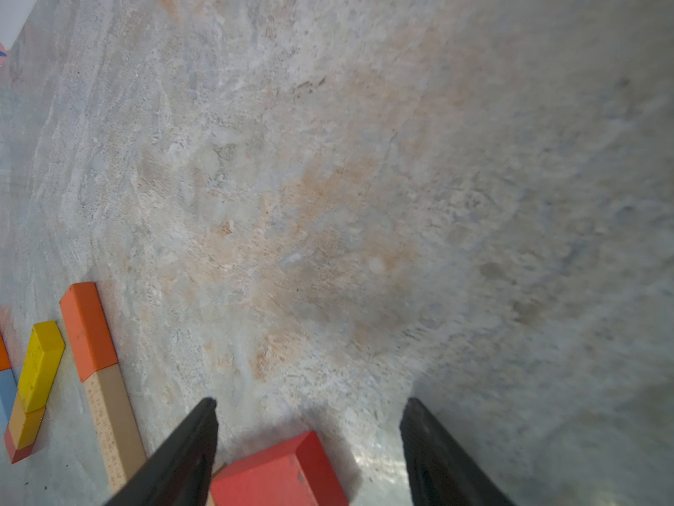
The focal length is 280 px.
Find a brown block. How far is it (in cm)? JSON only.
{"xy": [121, 448], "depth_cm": 17.9}
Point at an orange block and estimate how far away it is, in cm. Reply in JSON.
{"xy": [84, 318], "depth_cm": 19.6}
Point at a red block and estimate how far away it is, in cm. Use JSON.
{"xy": [286, 475], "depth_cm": 11.0}
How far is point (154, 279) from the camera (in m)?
0.173
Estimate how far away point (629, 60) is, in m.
0.068
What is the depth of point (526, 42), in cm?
7.7
